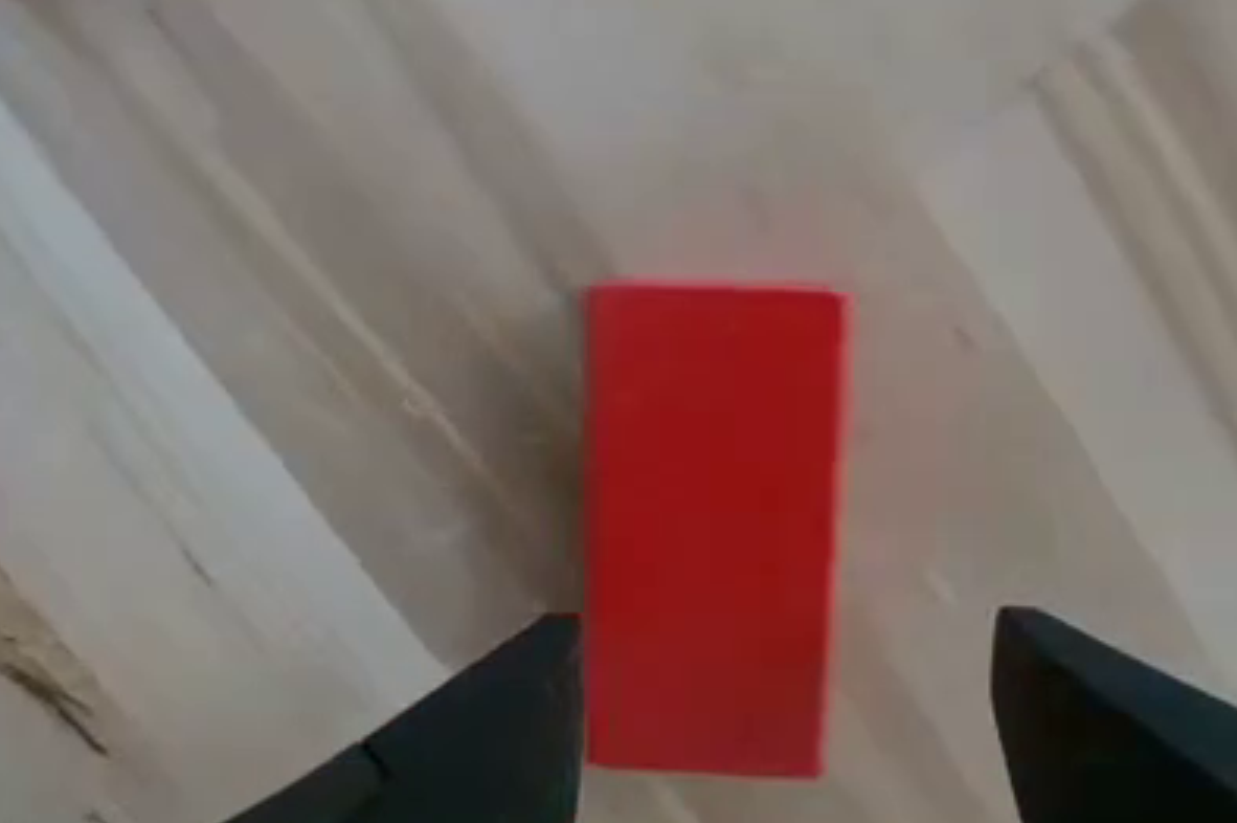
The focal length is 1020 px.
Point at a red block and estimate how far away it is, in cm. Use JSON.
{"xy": [717, 359], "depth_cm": 11.9}
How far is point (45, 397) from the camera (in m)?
0.137
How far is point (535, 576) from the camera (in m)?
0.137
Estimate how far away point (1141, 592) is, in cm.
13.3
